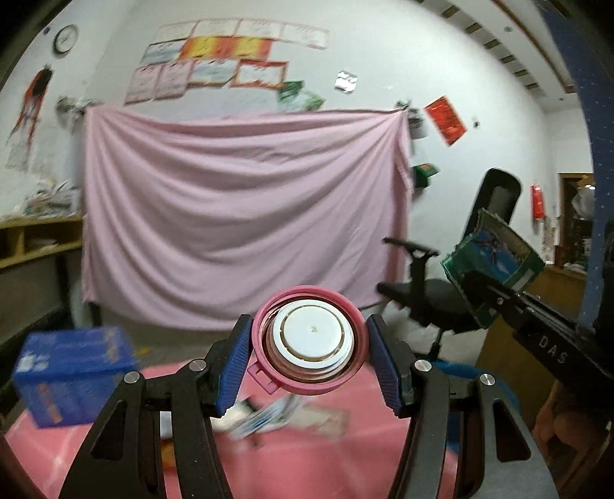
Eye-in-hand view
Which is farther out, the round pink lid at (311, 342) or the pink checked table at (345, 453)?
the pink checked table

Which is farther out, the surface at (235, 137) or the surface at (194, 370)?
the surface at (235, 137)

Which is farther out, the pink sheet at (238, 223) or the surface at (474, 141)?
the surface at (474, 141)

